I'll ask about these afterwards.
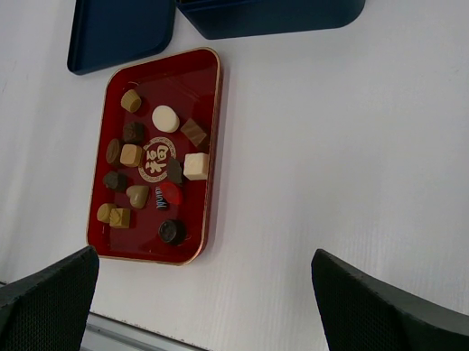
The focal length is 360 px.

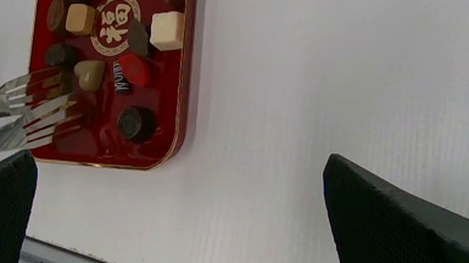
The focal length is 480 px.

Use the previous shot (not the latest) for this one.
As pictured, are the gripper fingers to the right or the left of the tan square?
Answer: Right.
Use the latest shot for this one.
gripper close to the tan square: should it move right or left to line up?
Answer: Left.
